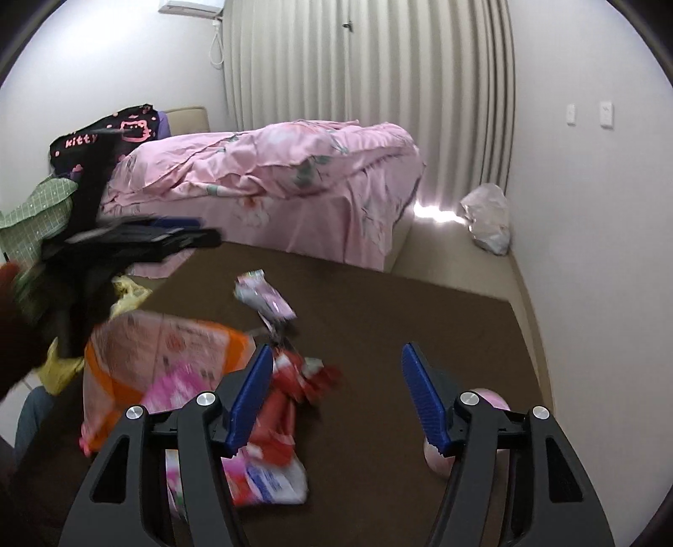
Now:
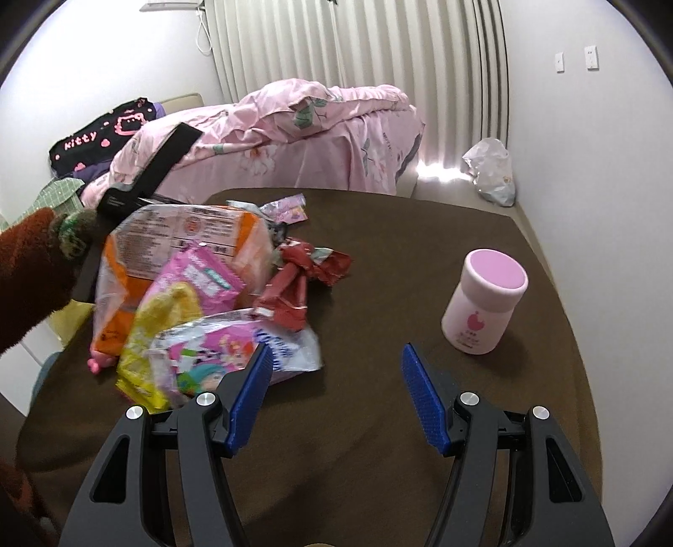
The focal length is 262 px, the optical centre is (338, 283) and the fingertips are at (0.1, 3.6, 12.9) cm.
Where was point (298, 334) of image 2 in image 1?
[286, 466]
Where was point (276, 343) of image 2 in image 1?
[267, 477]
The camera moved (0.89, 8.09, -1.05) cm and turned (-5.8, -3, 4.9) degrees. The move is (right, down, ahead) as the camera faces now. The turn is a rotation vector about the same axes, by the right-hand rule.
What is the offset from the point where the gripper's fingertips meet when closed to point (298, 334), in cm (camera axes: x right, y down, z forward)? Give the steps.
Same point in image 1: (286, 466)
Lens distortion: too large to triangulate
Estimated depth ≈ 17.0 cm
Right of the camera = (x - centre x) * depth / focal length = (298 - 338) * 17.0 / 262 = -2.6 cm
Down from the camera = (y - centre y) * depth / focal length = (334 - 283) * 17.0 / 262 = 3.3 cm
Offset = (right, down, depth) - fingertips = (-2.6, 3.3, 17.0) - (0.1, 3.6, 12.9) = (-2.7, -0.3, 4.1) cm
Between the fingers? no
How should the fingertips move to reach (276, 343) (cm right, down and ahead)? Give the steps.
Same point in image 1: (267, 477)
Lens distortion: too large to triangulate
Estimated depth ≈ 16.0 cm
Right of the camera ≈ -3.9 cm
Down from the camera ≈ 3.8 cm
Offset = (right, down, depth) - fingertips = (-3.9, 3.8, 16.0) - (0.1, 3.6, 12.9) = (-4.0, 0.2, 3.1) cm
Between the fingers? no
